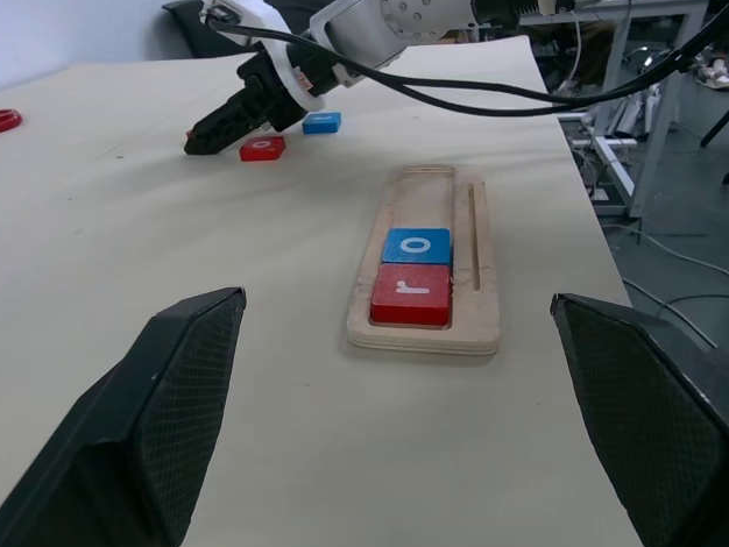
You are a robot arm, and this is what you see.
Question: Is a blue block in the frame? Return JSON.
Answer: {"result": true}

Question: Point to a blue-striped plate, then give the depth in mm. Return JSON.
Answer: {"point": null, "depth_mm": null}

